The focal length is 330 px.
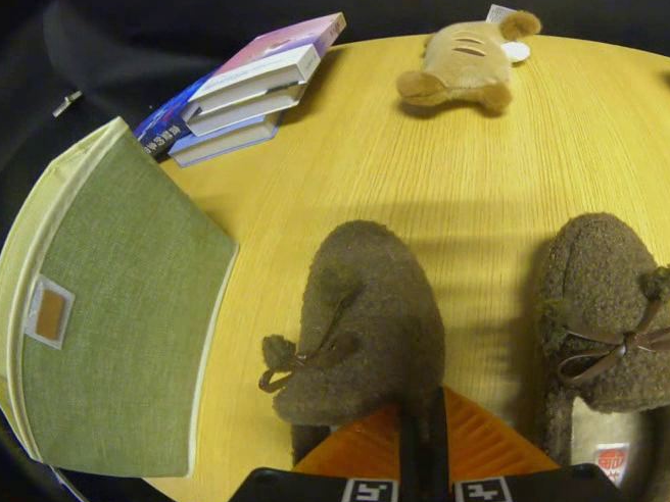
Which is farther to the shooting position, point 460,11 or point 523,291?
point 460,11

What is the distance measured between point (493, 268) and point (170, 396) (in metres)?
0.272

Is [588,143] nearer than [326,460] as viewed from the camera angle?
No

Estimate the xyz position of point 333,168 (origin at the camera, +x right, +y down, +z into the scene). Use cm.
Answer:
(-0.5, -9.4, 33.0)

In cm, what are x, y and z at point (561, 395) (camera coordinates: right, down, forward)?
(9.3, 7.4, 10.8)

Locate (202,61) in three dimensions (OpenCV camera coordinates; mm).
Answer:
(-395, -554, 702)

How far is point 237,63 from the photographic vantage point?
1.258 feet

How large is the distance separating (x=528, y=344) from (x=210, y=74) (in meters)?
0.603

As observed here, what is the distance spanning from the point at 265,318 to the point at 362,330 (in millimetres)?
145

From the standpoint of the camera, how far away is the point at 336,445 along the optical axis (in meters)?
0.095

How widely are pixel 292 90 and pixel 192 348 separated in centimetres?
32.4

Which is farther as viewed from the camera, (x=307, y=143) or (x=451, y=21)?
(x=451, y=21)

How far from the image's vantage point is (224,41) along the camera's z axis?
62.2cm

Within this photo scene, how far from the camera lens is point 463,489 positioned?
2.31 inches

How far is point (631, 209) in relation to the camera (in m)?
0.184

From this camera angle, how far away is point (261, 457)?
0.204 meters

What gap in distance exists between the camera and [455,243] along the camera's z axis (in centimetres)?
23.2

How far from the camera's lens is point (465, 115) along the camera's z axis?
0.994 ft

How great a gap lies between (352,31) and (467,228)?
574mm

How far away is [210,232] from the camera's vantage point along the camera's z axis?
27.8 cm

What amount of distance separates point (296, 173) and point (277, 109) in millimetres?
105

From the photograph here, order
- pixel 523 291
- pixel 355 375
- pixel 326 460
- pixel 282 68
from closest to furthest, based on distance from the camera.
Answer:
pixel 326 460
pixel 355 375
pixel 523 291
pixel 282 68

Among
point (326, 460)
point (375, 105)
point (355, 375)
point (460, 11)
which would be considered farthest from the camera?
point (460, 11)
